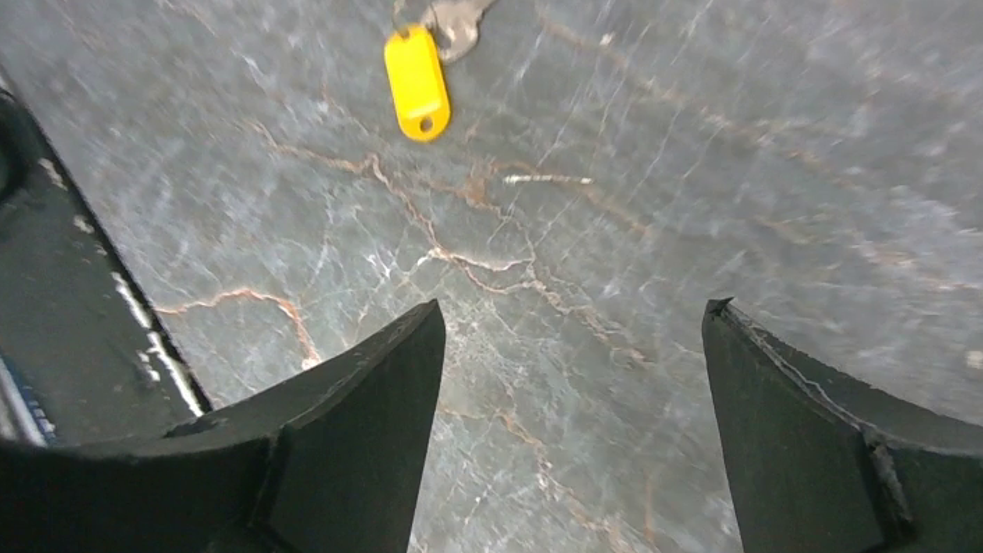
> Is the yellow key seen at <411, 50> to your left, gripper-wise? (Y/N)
Y.
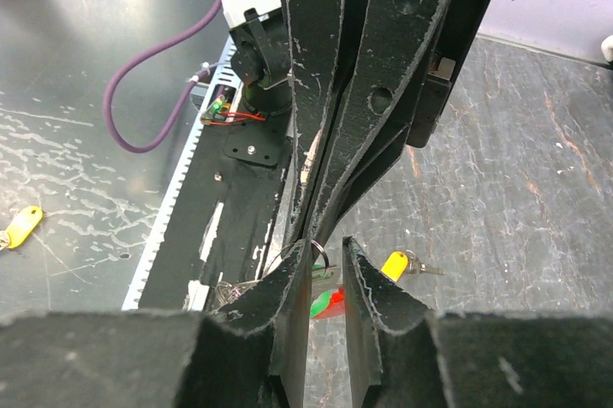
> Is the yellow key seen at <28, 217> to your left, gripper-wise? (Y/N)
Y.
